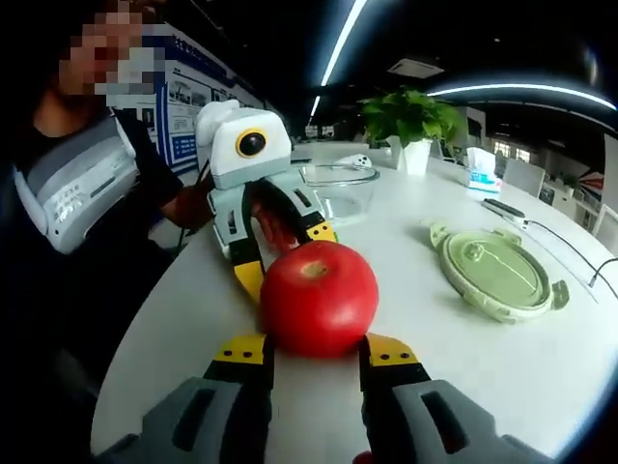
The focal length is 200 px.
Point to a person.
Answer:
(151, 178)

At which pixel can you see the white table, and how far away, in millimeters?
(454, 358), 96 millimeters

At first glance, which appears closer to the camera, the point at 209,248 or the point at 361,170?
the point at 209,248

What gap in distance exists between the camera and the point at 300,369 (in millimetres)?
104

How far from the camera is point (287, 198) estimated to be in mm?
183

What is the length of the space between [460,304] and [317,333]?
0.431 ft

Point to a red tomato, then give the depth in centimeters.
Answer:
(319, 298), 9.0 centimeters

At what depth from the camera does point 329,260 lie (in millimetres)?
109

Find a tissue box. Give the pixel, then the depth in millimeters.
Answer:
[480,169], 476 millimeters

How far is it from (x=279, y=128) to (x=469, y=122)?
174.72 inches

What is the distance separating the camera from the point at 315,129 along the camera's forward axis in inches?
222.26

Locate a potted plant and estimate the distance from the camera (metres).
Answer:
(410, 125), 0.525 metres

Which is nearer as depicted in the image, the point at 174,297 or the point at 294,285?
the point at 294,285

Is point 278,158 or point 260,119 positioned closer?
point 260,119

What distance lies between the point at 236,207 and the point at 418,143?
657 mm

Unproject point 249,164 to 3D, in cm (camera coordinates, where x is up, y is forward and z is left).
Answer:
(6.6, 16.7, 6.2)

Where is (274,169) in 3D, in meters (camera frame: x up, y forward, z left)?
(0.067, 0.189, 0.044)

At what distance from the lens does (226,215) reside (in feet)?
0.550

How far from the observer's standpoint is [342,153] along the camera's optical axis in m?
1.167

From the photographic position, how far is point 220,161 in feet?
0.497

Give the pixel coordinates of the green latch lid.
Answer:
[497, 270]

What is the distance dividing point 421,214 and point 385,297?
0.702 feet

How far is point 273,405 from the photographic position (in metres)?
0.082
